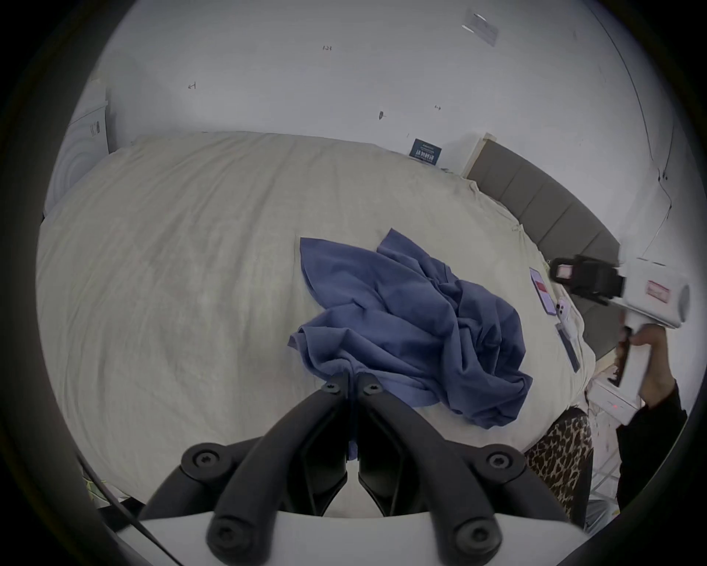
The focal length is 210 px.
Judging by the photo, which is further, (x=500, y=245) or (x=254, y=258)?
(x=500, y=245)

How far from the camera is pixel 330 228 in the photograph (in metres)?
0.352

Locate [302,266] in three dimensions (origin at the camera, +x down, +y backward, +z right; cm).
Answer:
(-2.3, -28.1, -7.1)

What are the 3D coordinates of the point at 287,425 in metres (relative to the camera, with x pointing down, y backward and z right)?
(0.051, -0.062, -0.024)

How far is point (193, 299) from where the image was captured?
8.01 inches

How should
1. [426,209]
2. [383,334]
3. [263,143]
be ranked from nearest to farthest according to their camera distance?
[383,334], [426,209], [263,143]

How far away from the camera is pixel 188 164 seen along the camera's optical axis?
1.282 feet

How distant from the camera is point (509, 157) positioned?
0.695 meters

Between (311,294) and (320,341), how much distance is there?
9.1cm

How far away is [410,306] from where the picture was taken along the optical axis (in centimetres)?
24.7

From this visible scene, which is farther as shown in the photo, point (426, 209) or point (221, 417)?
point (426, 209)

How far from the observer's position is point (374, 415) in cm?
7.1

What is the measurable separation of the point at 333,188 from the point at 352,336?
0.375 metres

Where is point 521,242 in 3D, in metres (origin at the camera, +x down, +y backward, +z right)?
(-0.150, -0.589, 0.609)

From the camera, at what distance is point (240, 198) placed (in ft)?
1.115

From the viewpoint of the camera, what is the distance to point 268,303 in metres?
0.235

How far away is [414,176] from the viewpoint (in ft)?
2.258

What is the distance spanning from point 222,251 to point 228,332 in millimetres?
128

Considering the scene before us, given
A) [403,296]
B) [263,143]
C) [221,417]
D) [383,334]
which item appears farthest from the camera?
[263,143]

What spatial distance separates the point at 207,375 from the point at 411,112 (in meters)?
1.229

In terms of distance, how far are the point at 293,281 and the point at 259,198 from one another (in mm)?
210

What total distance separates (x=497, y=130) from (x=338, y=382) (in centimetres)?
150.7

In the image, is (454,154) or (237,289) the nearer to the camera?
(237,289)
